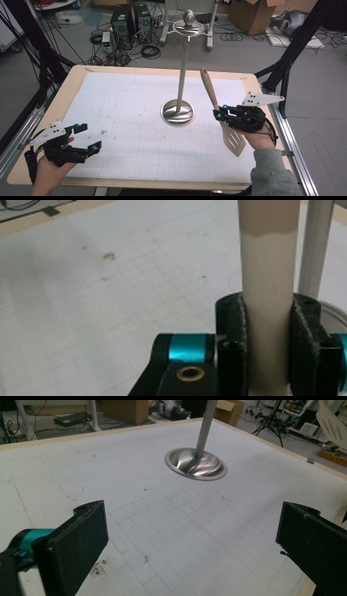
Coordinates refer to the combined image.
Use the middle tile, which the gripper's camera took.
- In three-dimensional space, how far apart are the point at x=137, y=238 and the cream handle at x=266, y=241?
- Around 48.2 centimetres
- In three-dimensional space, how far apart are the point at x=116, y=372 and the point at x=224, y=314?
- Around 27.9 centimetres
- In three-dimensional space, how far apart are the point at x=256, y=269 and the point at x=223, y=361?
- Around 2.5 centimetres
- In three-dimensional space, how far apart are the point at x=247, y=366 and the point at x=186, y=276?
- Around 37.7 centimetres
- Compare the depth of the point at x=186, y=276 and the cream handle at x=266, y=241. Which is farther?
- The point at x=186, y=276
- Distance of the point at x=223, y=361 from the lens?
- Around 7.4 centimetres
